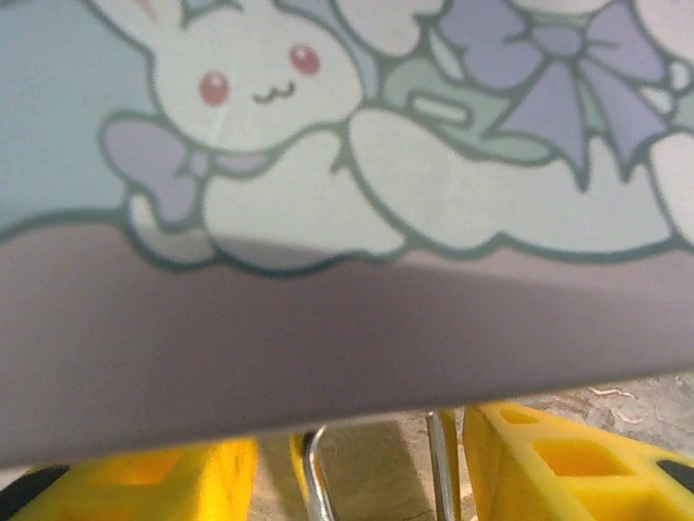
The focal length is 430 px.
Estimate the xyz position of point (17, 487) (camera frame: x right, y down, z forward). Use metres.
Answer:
(-0.047, 0.032, 0.060)

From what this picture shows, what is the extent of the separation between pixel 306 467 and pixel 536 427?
51 mm

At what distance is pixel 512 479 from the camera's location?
0.066 metres

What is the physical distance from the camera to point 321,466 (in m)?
0.098

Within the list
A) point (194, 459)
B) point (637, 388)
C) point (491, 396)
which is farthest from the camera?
point (637, 388)

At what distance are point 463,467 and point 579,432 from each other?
0.135 feet

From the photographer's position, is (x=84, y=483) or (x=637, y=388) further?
(x=637, y=388)

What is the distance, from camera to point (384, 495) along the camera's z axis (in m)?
0.100

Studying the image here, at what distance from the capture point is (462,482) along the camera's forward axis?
104 millimetres

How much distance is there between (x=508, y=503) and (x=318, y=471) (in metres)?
0.045

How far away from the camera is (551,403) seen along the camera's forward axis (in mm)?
112

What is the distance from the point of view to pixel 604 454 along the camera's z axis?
6.7 cm

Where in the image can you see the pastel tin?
(271, 87)

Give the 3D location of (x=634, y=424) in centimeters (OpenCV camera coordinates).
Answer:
(8.1, 4.6, 11.7)

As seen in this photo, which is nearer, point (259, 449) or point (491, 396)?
point (491, 396)

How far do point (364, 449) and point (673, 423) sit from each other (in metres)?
0.090

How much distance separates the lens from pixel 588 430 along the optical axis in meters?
0.072

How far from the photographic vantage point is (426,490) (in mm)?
102
